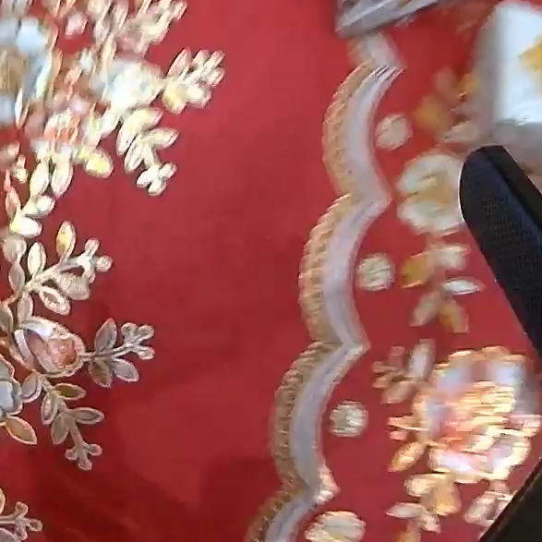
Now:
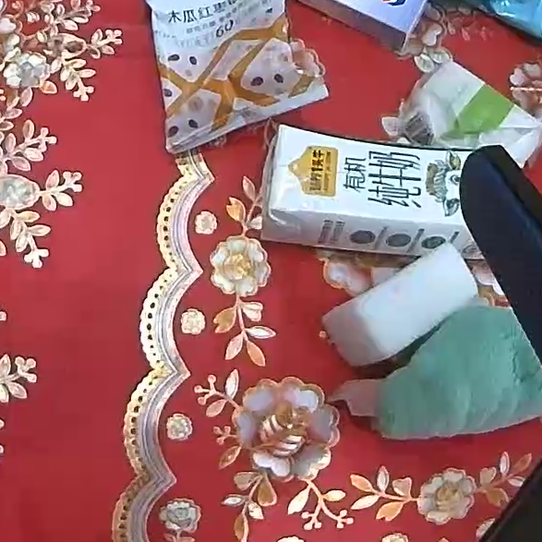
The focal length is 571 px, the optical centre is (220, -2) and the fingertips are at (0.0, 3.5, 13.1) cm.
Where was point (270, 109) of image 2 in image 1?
out of view
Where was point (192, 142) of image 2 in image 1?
[373, 19]
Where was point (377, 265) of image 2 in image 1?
out of view
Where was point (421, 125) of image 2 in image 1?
out of view
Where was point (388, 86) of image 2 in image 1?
out of view
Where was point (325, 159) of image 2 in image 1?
out of view
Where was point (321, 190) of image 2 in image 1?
out of view
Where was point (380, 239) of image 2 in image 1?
out of view
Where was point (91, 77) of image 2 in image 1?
out of view
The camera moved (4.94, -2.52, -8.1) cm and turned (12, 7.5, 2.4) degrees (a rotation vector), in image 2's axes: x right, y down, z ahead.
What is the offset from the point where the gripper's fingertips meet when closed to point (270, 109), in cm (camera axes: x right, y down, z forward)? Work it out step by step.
In image 1: out of view, so can't triangulate
Estimated depth ≈ 30.0 cm
Right of the camera = (x - centre x) · depth / focal length = (270 - 220) · 30.0 / 571 = 2.6 cm
Down from the camera = (y - centre y) · depth / focal length = (109 - (-2)) · 30.0 / 571 = 5.8 cm
Offset = (right, down, depth) - fingertips = (2.6, 5.8, 30.0) - (0.0, 3.5, 13.1) = (2.6, 2.3, 16.9) cm
Between the fingers? no
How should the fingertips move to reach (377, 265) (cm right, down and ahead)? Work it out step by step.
In image 1: out of view, so can't triangulate
Estimated depth ≈ 26.2 cm
Right of the camera ≈ 8.1 cm
Down from the camera ≈ 13.7 cm
Offset = (right, down, depth) - fingertips = (8.1, 13.7, 26.2) - (0.0, 3.5, 13.1) = (8.1, 10.2, 13.1) cm
Between the fingers? no
